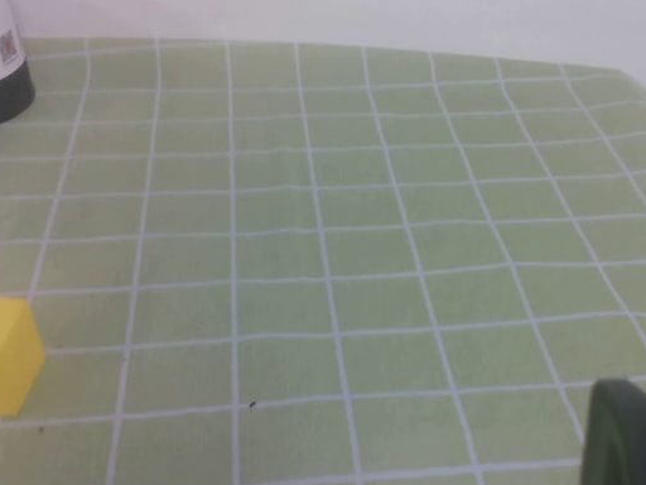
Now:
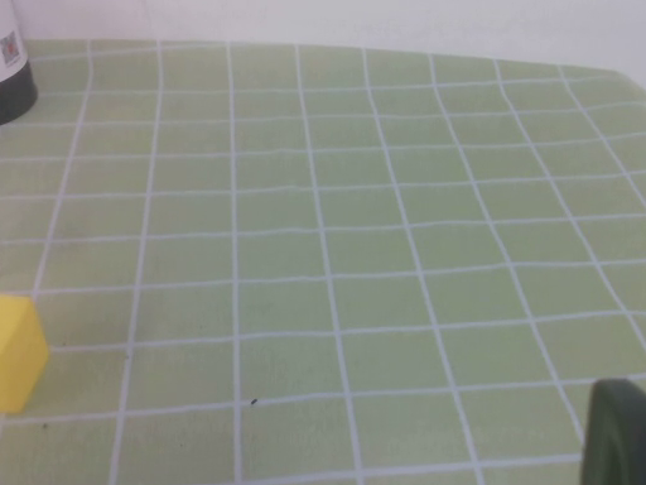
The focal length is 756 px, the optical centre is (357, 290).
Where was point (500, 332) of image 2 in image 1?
[501, 334]
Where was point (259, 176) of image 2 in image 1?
[258, 175]
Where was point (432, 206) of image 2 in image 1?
[432, 206]
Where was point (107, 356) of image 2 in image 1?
[104, 358]
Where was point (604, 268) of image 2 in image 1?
[606, 269]
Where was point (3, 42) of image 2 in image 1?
[0, 40]
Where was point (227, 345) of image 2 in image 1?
[225, 346]
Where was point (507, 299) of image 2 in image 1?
[508, 301]
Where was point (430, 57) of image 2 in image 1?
[431, 55]
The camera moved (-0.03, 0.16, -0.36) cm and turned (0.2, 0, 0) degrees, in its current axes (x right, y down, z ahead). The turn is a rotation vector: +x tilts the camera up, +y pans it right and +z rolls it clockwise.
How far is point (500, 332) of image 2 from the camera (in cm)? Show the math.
Same point in image 1: (501, 334)
Lens distortion: small
Corrected for the turn = (501, 334) rotated by (-0.2, 0, 0) degrees = (501, 337)
Shift in y = 337 - 332 = 5 px, too small to triangulate
Estimated depth ~ 37.8 cm
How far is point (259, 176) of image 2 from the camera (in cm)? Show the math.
Same point in image 1: (258, 175)
Lens distortion: small
Corrected for the turn = (258, 175) rotated by (-0.2, 0, 0) degrees = (258, 178)
Shift in y = 178 - 176 = 2 px, too small to triangulate
Estimated depth ~ 46.1 cm
